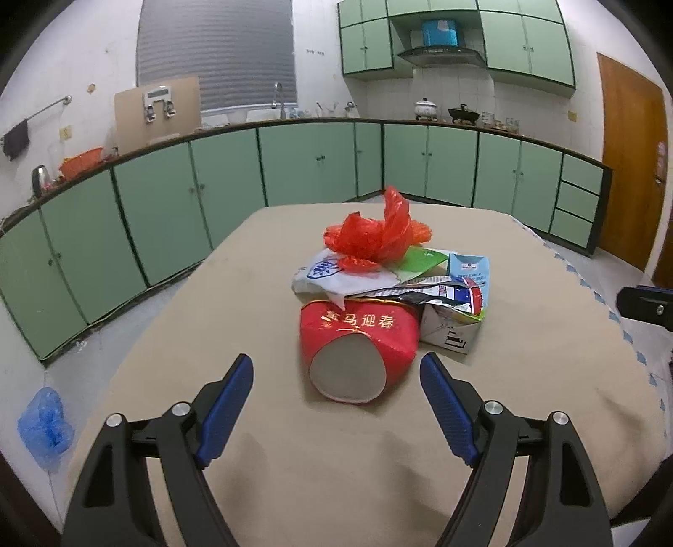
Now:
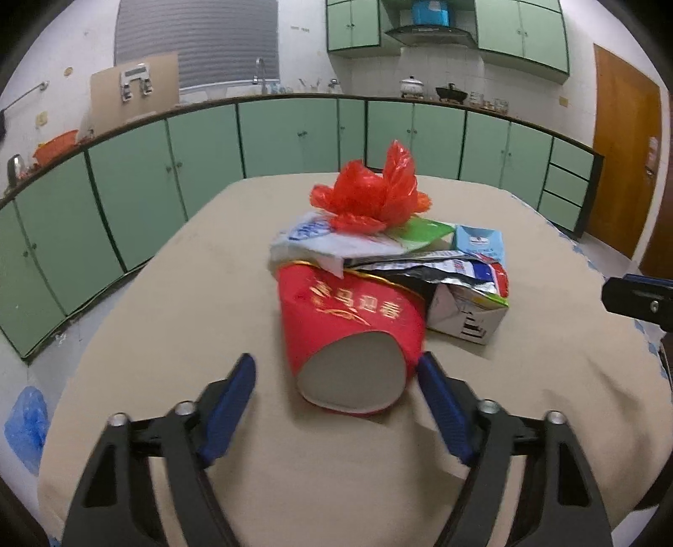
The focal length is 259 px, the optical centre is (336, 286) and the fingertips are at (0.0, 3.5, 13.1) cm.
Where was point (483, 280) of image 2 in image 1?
[462, 301]
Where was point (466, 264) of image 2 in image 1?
[449, 289]
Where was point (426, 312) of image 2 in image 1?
[418, 326]
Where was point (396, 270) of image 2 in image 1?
[391, 296]
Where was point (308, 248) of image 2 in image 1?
[321, 286]
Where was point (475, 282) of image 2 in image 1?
[454, 303]
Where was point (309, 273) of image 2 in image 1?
[321, 306]
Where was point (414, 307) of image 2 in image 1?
[408, 322]
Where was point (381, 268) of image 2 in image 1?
[380, 295]
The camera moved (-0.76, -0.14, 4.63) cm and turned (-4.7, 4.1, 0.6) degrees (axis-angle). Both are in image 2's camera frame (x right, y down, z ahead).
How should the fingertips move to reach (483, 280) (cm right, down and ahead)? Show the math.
Same point in image 1: (462, 301)
Lens distortion: too large to triangulate
Depth by eye ≈ 13.7 cm
Right of the camera ≈ 8.9 cm
Down from the camera ≈ -0.4 cm
From the fingertips = (right, down, depth) - fingertips = (8.9, -0.4, 13.7) - (0.0, 3.5, 13.1) = (8.9, -3.9, 0.6) cm
Between the fingers? no
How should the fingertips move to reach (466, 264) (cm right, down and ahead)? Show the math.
Same point in image 1: (449, 289)
Lens distortion: too large to triangulate
Depth by eye ≈ 15.0 cm
Right of the camera ≈ 8.3 cm
Down from the camera ≈ -1.4 cm
From the fingertips = (right, down, depth) - fingertips = (8.3, -1.4, 15.0) - (0.0, 3.5, 13.1) = (8.3, -4.9, 1.9) cm
Between the fingers? no
